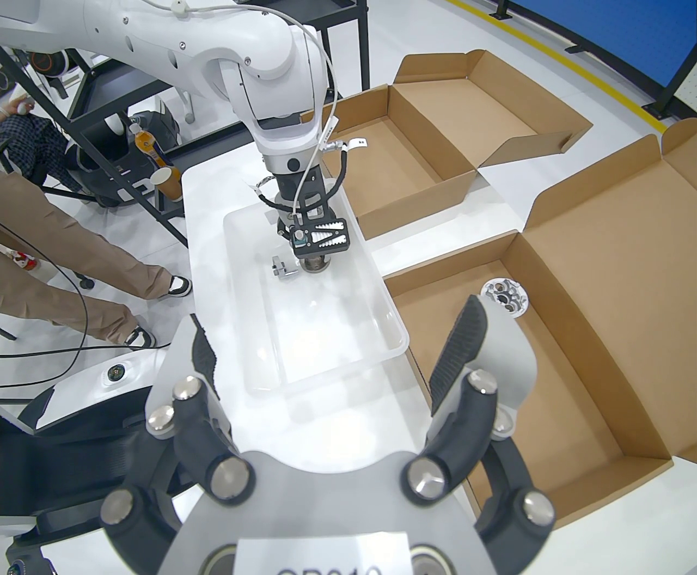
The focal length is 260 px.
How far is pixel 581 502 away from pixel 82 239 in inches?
54.06

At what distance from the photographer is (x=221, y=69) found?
0.237 m

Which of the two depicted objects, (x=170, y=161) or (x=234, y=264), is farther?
(x=170, y=161)

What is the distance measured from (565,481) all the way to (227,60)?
58.6 cm

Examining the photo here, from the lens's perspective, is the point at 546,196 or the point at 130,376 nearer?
the point at 546,196

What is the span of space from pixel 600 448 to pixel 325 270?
44.3 cm

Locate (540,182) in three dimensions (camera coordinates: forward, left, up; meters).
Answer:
(1.117, -0.901, 0.467)

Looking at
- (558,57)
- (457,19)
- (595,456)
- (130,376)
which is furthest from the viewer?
(457,19)

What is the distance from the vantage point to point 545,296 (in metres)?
0.348

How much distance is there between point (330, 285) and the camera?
0.437 m

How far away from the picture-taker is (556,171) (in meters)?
1.124

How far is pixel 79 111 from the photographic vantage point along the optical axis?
2.057 ft

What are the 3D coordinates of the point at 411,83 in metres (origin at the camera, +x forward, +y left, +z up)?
(0.557, -0.158, 0.452)

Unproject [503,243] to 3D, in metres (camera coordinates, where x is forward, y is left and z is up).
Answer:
(0.374, -0.239, 0.062)

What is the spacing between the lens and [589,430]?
305 mm

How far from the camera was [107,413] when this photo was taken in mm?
716

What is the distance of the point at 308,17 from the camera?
626mm

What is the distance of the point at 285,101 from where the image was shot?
261 mm

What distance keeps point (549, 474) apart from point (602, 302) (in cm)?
21.6

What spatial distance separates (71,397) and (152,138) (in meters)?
0.796

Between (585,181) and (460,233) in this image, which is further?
(460,233)

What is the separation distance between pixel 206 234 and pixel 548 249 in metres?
0.575

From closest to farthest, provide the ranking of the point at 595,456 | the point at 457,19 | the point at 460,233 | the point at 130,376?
the point at 595,456, the point at 460,233, the point at 130,376, the point at 457,19
